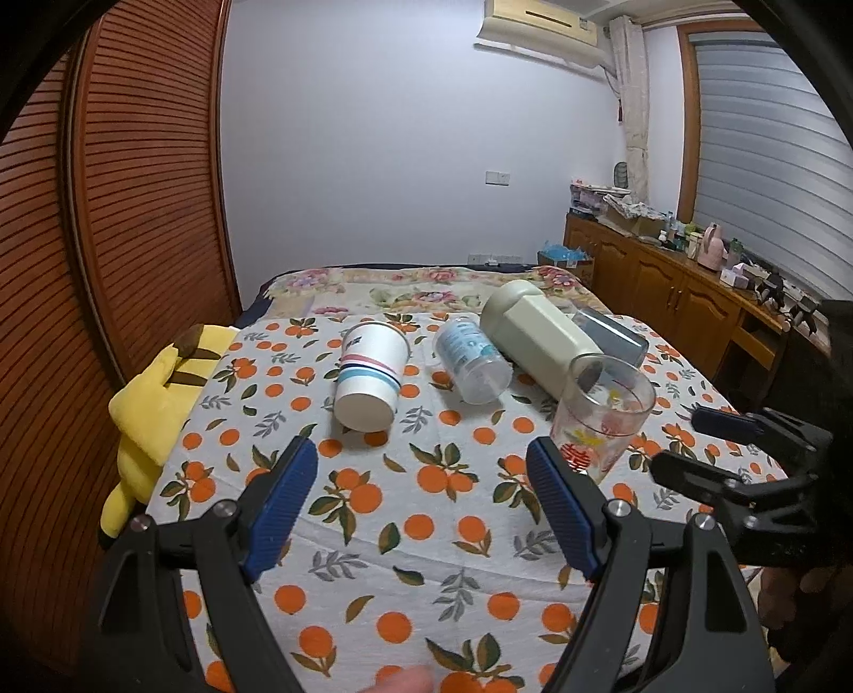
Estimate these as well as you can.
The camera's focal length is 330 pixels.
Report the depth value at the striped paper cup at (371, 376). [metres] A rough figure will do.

0.27 m

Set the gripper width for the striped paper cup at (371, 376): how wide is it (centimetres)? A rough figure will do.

5 cm

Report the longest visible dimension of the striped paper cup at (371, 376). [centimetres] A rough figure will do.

10 cm

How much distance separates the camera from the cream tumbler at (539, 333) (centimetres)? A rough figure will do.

32 cm

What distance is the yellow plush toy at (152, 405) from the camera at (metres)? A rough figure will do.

0.36 m

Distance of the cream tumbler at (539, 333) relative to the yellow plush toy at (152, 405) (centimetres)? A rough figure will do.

52 cm

